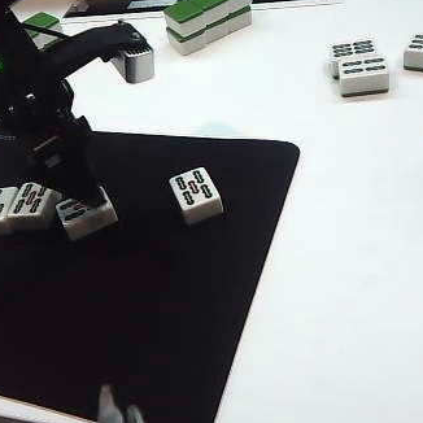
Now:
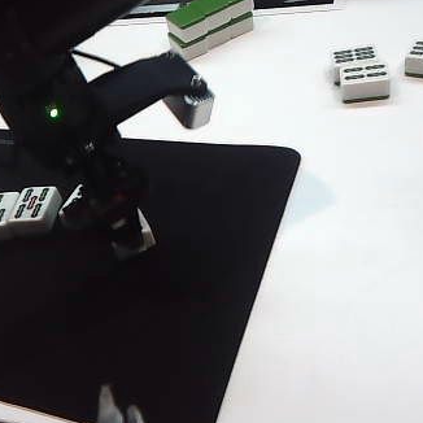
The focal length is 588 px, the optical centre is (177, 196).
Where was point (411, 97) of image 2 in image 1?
[411, 91]
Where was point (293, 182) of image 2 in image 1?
[293, 175]
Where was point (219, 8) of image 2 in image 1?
[218, 2]
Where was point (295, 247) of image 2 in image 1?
[294, 241]
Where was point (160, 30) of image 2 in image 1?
[157, 25]
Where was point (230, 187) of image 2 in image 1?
[229, 181]
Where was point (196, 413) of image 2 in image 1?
[196, 406]
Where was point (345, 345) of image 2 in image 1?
[345, 339]
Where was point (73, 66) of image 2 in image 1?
moved
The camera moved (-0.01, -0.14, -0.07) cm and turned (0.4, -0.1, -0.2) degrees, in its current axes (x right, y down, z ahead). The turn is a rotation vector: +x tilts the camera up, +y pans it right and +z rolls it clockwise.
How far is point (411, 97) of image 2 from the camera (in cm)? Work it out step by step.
Match in image 1: (411, 91)
Lens distortion: small
Without the rotation = (411, 91) rotated by (-0.4, 0.1, 0.2) degrees = (412, 96)
Disparity in x = 412 - 411 = 1 px, too small to triangulate
Depth ≈ 55.6 cm
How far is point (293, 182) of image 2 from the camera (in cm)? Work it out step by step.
Match in image 1: (293, 175)
Lens distortion: small
Without the rotation = (293, 175) rotated by (-0.4, 0.1, 0.2) degrees = (294, 180)
Disparity in y = 180 - 182 = -2 px, too small to triangulate
Depth ≈ 50.5 cm
